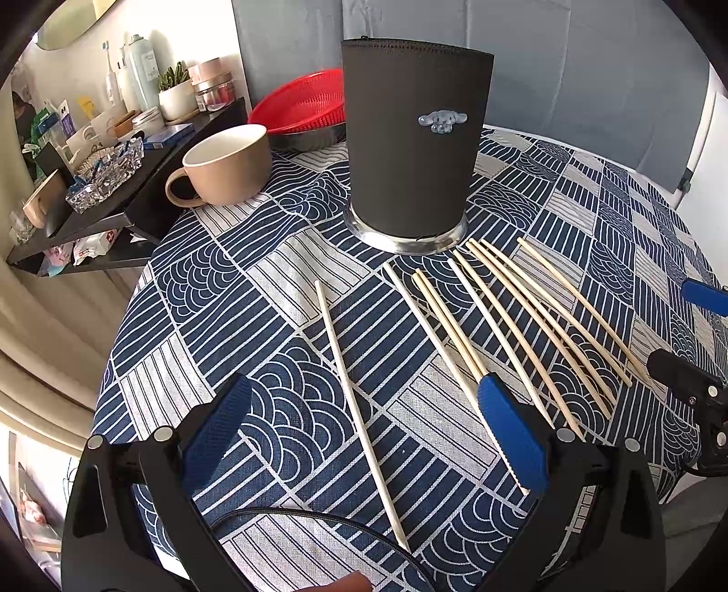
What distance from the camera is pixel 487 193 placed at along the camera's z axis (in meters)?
0.285

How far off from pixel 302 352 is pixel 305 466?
0.238ft

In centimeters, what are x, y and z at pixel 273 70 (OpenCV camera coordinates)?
(-15.5, -39.0, 35.0)

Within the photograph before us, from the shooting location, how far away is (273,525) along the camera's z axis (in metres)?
0.111

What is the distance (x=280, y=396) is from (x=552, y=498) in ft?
0.497

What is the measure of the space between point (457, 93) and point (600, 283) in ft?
0.744

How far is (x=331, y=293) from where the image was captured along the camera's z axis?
0.671ft

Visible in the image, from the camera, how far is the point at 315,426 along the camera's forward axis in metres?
0.149

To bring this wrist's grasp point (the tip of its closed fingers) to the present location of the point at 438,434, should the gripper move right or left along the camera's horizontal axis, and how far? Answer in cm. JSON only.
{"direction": "right", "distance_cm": 4.4}

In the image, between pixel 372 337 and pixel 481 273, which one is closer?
pixel 372 337

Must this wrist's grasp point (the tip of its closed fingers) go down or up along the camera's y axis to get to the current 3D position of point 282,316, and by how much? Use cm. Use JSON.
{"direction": "up", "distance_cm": 2.1}

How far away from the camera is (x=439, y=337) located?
0.597ft

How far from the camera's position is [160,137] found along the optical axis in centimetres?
28.0

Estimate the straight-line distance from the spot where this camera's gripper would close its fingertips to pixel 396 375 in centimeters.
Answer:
4.4

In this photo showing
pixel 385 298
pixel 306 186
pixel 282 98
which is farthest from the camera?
pixel 282 98

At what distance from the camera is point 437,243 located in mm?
226

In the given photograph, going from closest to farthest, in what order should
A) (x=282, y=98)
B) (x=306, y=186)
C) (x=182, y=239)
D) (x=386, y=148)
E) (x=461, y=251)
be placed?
1. (x=386, y=148)
2. (x=461, y=251)
3. (x=182, y=239)
4. (x=306, y=186)
5. (x=282, y=98)

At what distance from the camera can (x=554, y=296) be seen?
20.0 cm

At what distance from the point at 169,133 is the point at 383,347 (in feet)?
1.352

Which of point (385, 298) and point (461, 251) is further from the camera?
point (461, 251)

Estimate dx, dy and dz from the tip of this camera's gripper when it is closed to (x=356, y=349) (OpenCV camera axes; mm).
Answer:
(-4, 0, 47)

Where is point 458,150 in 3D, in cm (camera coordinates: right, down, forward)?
(6.3, -9.7, 16.1)

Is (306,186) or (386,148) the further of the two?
(306,186)

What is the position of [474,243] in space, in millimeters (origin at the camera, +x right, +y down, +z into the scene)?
(98, -47, 231)

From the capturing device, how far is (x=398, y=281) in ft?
0.669

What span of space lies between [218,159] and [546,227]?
342mm

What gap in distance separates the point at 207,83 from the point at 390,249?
0.422 meters
